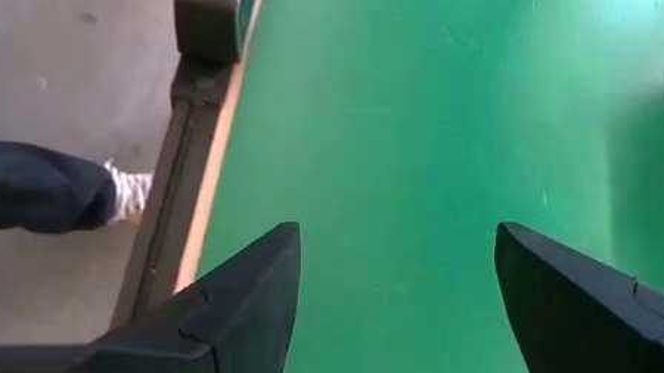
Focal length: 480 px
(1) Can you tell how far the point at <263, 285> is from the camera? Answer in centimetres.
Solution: roughly 7.6 cm
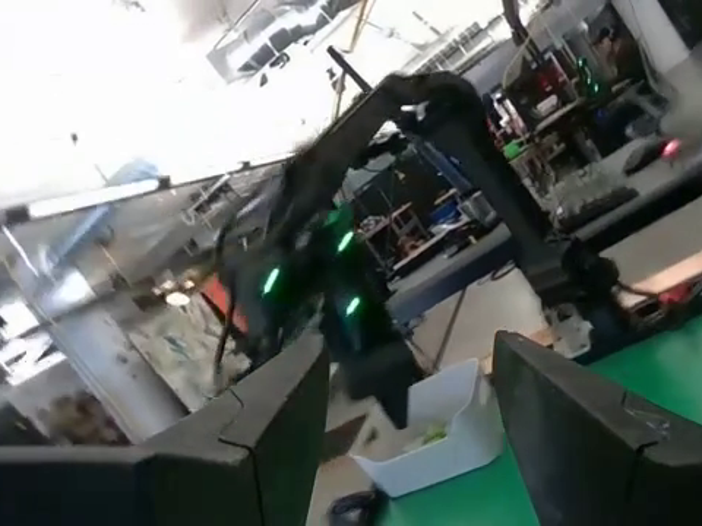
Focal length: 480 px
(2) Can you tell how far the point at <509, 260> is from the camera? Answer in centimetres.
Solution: roughly 97.8 cm
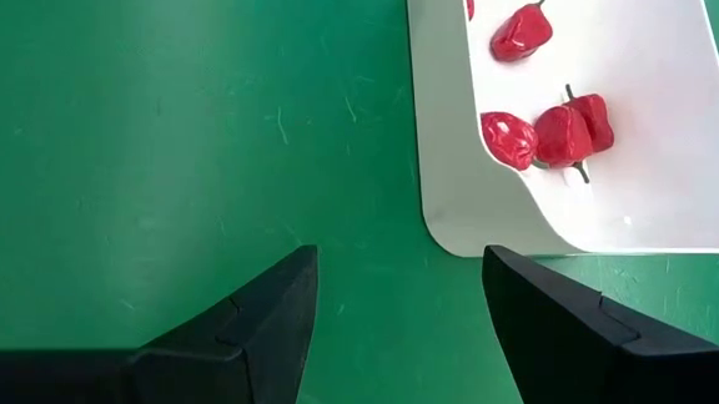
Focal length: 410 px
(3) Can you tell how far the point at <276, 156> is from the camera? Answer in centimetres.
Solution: roughly 18.9 cm
